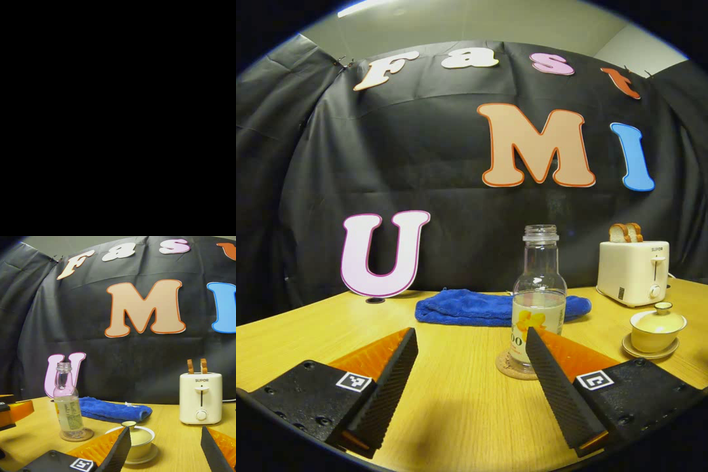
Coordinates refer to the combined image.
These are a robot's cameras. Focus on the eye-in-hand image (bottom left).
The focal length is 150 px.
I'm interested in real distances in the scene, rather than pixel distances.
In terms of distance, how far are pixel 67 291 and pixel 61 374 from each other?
863 millimetres

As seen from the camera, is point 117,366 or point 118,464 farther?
point 117,366

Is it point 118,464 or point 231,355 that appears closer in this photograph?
point 118,464

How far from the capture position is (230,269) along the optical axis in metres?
0.529

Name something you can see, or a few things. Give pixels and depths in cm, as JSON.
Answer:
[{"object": "cream lidded teacup", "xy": [138, 440], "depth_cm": 20.7}]

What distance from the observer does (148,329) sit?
0.676 meters

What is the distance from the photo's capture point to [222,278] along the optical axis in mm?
549

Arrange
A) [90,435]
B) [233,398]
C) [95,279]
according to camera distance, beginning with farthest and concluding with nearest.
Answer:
[95,279]
[233,398]
[90,435]

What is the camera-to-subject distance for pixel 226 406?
471 millimetres

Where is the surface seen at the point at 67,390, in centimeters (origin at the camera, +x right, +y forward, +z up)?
(-12.8, 32.5, -9.1)

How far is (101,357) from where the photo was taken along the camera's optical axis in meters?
0.789

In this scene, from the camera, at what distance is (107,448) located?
9.8cm

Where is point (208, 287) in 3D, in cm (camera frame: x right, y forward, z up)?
(43.0, 58.1, 41.9)

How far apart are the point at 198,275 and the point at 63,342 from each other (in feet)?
3.002

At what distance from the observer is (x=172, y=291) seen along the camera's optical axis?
2.103 ft

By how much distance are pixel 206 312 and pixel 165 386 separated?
1.544 feet

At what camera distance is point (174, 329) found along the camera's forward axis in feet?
2.073

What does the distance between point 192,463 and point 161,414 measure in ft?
1.157
